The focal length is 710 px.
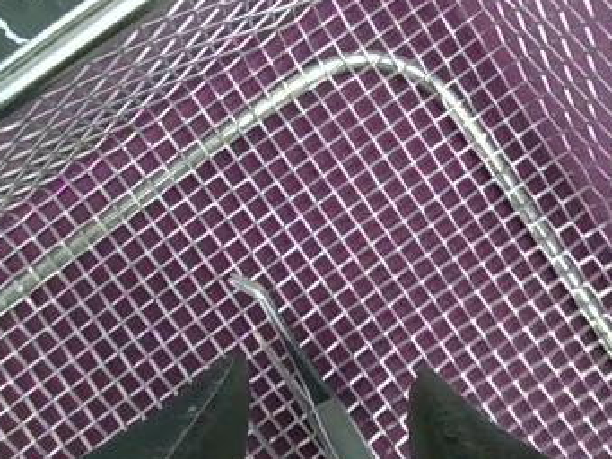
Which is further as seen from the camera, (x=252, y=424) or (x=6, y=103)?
(x=252, y=424)

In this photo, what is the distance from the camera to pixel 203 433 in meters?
0.10

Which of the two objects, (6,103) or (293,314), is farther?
(293,314)

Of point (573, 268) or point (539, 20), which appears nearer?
point (539, 20)

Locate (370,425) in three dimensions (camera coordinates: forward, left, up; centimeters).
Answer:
(17.8, -1.7, -5.1)

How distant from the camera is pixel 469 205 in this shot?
177 mm

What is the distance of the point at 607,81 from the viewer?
0.14 m

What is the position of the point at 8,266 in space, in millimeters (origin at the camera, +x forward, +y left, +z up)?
(171, 71, -9)

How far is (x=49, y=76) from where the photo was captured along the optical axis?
0.359ft

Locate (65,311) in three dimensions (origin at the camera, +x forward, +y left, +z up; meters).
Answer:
(0.172, 0.058, -0.020)

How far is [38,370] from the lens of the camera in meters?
0.17

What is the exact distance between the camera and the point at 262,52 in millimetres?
170

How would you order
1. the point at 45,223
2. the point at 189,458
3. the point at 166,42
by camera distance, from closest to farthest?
the point at 189,458 → the point at 166,42 → the point at 45,223

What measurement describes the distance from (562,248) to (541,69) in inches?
1.78

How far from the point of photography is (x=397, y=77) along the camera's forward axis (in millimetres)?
174

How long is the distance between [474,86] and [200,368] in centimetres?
9.7

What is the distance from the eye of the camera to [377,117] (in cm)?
17.4

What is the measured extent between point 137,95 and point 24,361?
70 millimetres

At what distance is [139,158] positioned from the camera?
170 millimetres

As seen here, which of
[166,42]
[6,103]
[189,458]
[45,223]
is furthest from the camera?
[45,223]

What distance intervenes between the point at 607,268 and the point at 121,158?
0.12 m

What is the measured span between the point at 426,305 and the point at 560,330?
3.7cm

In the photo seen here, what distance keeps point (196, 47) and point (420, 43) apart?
0.06 m
